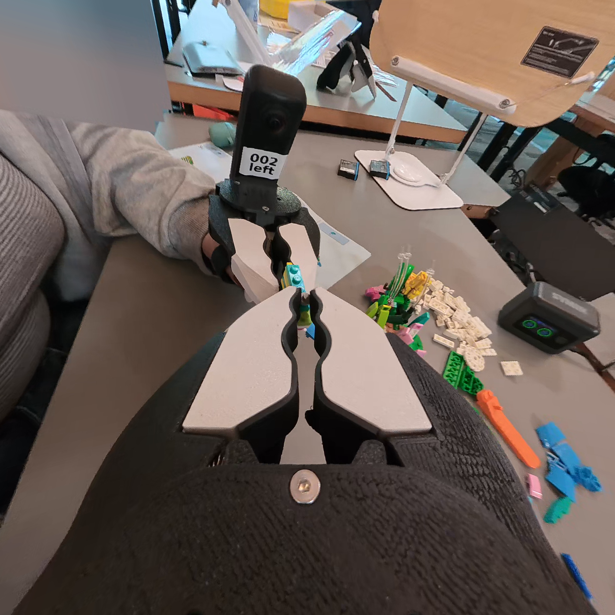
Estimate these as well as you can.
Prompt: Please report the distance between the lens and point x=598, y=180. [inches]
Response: Looks like 63.0 inches.

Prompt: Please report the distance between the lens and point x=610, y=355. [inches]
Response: Looks like 13.6 inches.

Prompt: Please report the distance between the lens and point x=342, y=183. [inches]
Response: Looks like 19.6 inches.

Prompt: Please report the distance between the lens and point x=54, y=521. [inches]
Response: Looks like 6.5 inches.

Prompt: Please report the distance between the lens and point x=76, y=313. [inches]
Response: Looks like 14.6 inches.

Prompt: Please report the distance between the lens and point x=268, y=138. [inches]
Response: Looks like 8.1 inches.

